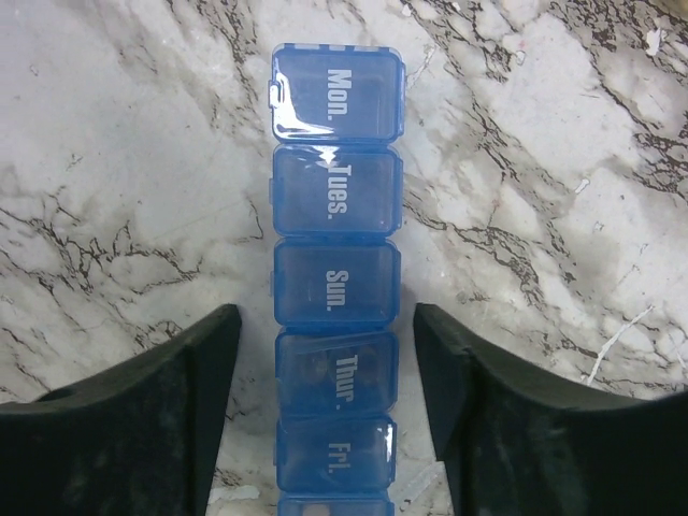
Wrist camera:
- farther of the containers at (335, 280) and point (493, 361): the containers at (335, 280)
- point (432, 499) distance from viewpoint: 16.7 cm
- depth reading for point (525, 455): 6.1 cm
